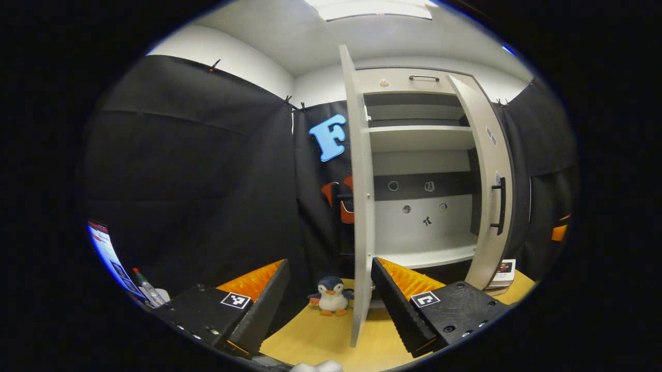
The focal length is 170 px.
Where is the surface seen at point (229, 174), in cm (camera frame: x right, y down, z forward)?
(-48.7, -7.7, 70.0)

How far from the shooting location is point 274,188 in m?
0.978

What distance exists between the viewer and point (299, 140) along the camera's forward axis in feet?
3.849

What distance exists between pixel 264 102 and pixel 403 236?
3.820ft

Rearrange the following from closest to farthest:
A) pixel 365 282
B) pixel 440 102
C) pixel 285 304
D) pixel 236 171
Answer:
pixel 365 282
pixel 440 102
pixel 236 171
pixel 285 304

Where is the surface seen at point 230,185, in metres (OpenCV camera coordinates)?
(-0.484, -0.014, 0.702)

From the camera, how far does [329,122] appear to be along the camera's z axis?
111.9 cm

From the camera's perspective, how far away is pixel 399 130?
42.7 centimetres

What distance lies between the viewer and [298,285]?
3.350ft

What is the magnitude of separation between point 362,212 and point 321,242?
3.488ft

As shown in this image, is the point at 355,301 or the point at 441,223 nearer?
the point at 355,301

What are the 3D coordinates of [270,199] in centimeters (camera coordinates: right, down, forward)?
(-35.6, 7.8, 94.0)

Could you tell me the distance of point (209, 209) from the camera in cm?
58.7

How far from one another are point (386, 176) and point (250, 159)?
70.2cm

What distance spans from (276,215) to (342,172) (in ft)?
1.739

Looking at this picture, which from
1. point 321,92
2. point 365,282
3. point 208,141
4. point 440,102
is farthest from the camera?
point 321,92

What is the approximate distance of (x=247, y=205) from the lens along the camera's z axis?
78.8 centimetres

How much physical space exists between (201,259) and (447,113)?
129.6 centimetres

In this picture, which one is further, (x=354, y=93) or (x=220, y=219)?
(x=220, y=219)

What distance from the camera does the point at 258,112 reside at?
0.835m

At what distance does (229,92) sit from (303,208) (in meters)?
0.982

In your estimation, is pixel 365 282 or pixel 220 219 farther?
pixel 220 219

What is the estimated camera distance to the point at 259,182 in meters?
0.874
